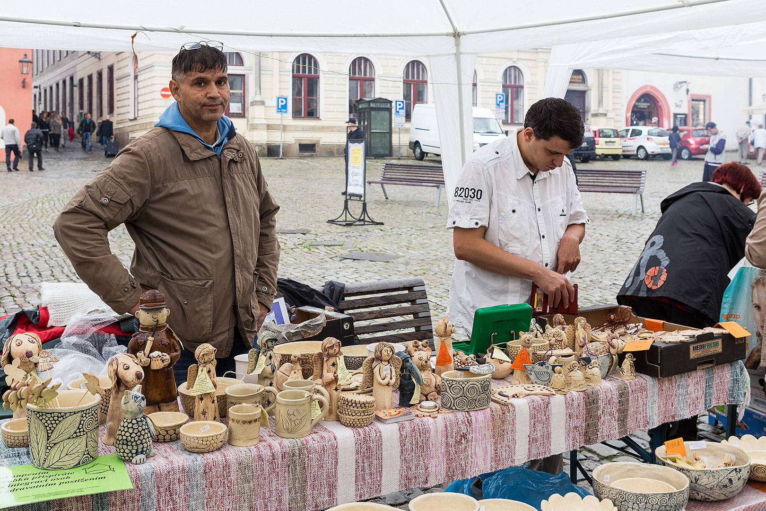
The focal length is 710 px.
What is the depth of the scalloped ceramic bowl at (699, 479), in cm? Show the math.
Opposite edges: (657, 460), (750, 460)
True size ~ 24.9 cm
Size in pixels = 750 - 657 = 93 px
Distance = focal length * true size / size in pixels = 710 * 24.9 / 93 = 190.1 cm
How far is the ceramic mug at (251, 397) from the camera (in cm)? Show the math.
Opposite edges: (224, 390), (275, 395)
True size ~ 12.8 cm
Size in pixels = sqrt((275 - 224)**2 + (395 - 390)**2) = 51 px
Distance = focal length * true size / size in pixels = 710 * 12.8 / 51 = 178.2 cm
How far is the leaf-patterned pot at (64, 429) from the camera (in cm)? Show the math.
Opposite edges: (63, 390), (63, 469)
True size ~ 16.1 cm
Size in pixels = 469 - 390 = 79 px
Distance = focal length * true size / size in pixels = 710 * 16.1 / 79 = 144.7 cm
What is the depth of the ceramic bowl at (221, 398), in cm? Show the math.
Opposite edges: (182, 383), (238, 383)
True size ~ 13.8 cm
Size in pixels = 238 - 182 = 56 px
Distance = focal length * true size / size in pixels = 710 * 13.8 / 56 = 175.0 cm
